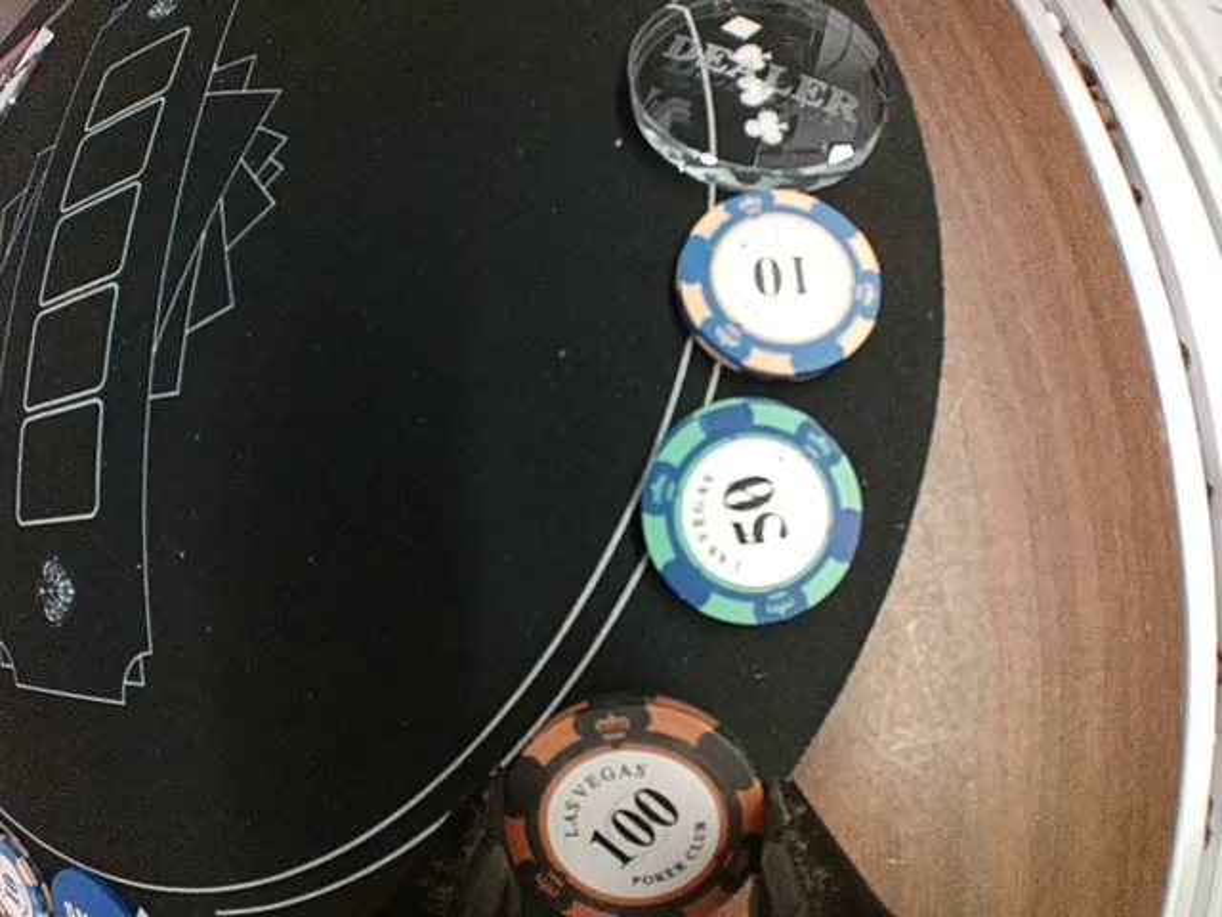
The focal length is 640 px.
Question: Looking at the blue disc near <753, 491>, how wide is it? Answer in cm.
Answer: 4.0 centimeters

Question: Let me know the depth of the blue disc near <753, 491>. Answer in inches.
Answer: 4.5 inches

